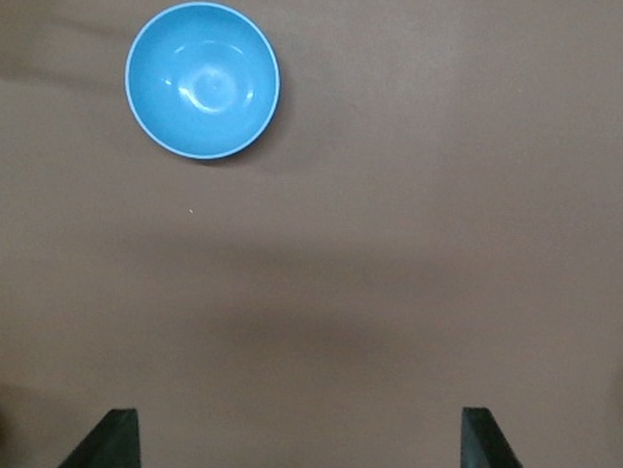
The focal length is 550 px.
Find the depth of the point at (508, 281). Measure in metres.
0.552 m.
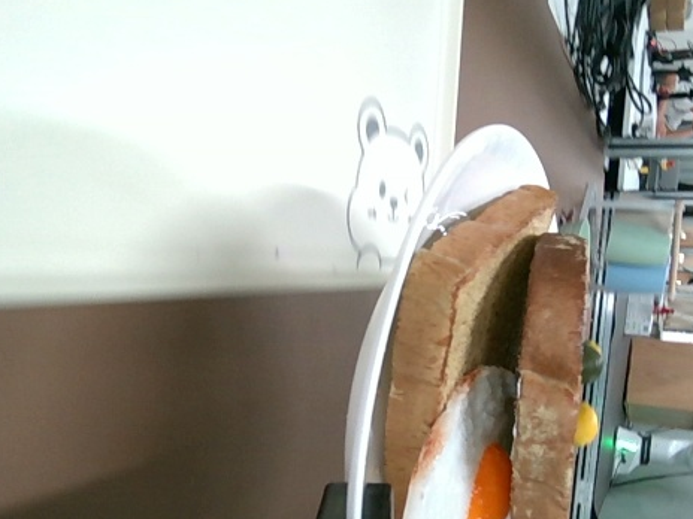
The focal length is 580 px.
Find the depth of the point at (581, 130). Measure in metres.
1.004 m.
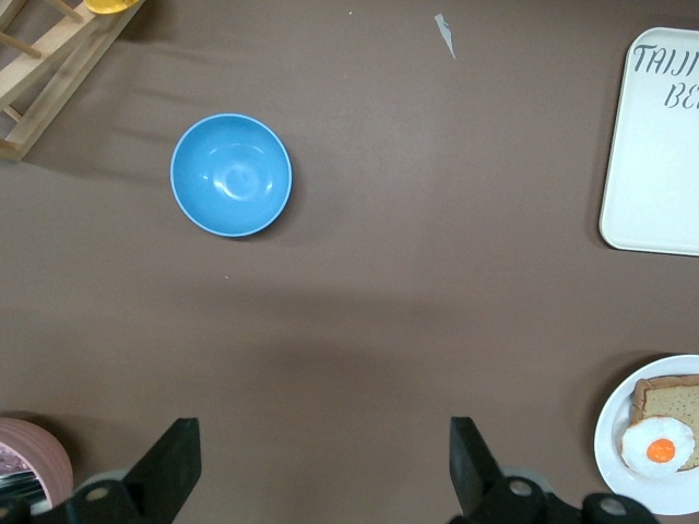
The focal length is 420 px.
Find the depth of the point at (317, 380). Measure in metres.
0.553 m.
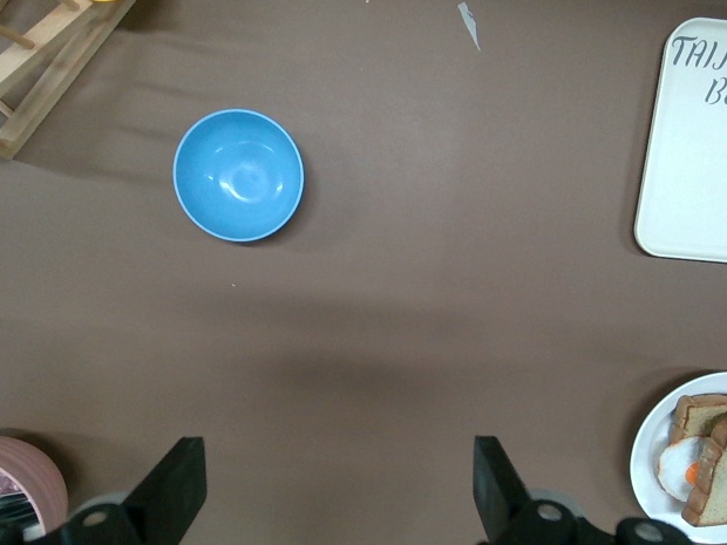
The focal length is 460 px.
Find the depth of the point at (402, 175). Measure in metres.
0.519 m.
